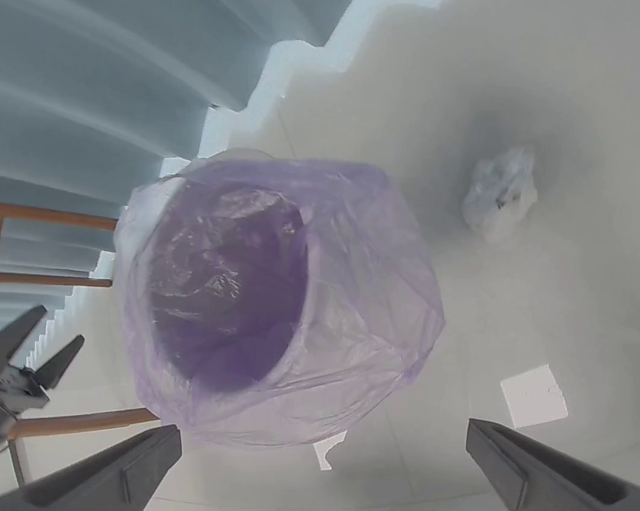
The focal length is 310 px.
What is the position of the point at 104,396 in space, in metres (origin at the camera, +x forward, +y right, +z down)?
(0.816, -0.703, 0.441)

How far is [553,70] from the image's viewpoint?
326mm

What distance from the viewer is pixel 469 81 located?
38.9cm

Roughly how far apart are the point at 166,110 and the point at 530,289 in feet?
2.238

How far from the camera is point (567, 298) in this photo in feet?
0.976

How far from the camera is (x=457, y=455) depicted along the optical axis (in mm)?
334

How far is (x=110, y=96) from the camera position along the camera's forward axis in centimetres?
45.7

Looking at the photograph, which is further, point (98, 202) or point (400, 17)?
point (98, 202)

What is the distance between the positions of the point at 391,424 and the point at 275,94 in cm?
61.9

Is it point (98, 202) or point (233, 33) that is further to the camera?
point (98, 202)

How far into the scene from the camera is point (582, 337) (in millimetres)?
281

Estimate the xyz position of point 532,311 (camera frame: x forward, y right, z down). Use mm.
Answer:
(318, 252, 63)

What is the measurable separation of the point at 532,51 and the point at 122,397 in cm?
118.9

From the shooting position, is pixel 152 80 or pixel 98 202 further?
pixel 98 202

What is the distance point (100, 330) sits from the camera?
85.3 cm

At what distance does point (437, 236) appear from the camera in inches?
15.50

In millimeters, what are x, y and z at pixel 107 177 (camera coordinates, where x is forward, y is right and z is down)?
(622, -485, -185)

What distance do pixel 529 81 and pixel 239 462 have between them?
810 millimetres

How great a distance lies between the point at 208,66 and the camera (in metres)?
0.474

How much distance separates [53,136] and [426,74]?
705 millimetres

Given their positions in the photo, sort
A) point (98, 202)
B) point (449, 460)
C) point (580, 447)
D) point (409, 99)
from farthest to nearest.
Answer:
point (98, 202) → point (409, 99) → point (449, 460) → point (580, 447)

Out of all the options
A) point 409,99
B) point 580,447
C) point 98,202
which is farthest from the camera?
point 98,202

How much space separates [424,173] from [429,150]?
3.4 cm
